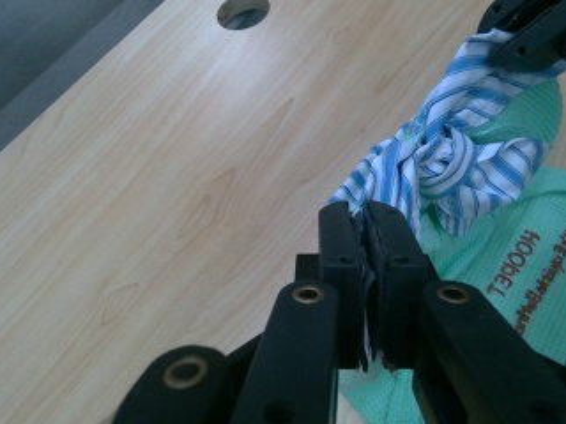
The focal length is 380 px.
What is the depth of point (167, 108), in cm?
30.3
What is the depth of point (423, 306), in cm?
7.0
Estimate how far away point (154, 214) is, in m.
0.263
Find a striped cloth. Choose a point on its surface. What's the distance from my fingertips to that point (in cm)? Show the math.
Where the fingertips would meet: at (351, 234), depth ≈ 11.2 cm
Striped cloth: at (427, 168), depth ≈ 12.9 cm
Forward = object depth - fingertip depth = 12.9 - 11.2 = 1.7 cm
Right of the fingertips ≈ 2.7 cm
Down from the fingertips ≈ -2.1 cm
Total distance = √(forward² + right² + down²) = √(1.7² + 2.7² + (-2.1)²) = 3.8 cm
